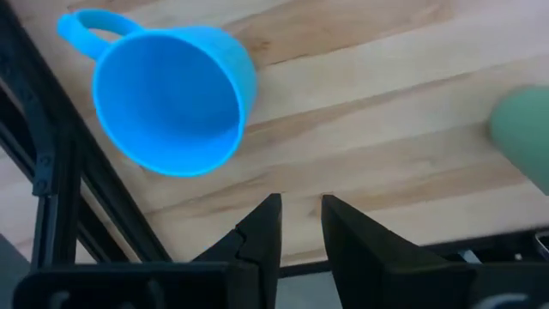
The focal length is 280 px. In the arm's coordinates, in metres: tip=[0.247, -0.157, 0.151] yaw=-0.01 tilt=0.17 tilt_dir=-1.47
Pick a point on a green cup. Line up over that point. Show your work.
Green cup: at (519, 118)
Going straight down, the gripper lands at: (284, 84)
Gap right in the image ≈ 0.175 m
Gap up in the image ≈ -0.007 m
Image right, in the arm's axes = (cos(yaw), sin(yaw)) = (cos(-0.01), sin(-0.01)) = (1.000, -0.010)
Image up, in the arm's axes = (-sin(yaw), cos(yaw)) = (0.010, 1.000)
Move = gap right * image right + gap up * image up = 0.175 * (1.000, -0.010) + (-0.007) * (0.010, 1.000) = (0.175, -0.009) m
Goal = tip + move = (0.247, -0.157) + (0.175, -0.009) = (0.422, -0.166) m
Length of the move = sqrt(0.175^2 + (-0.009)^2) = 0.175 m
Lined up to begin with (within 0.02 m)? 0.175 >= 0.02, so no
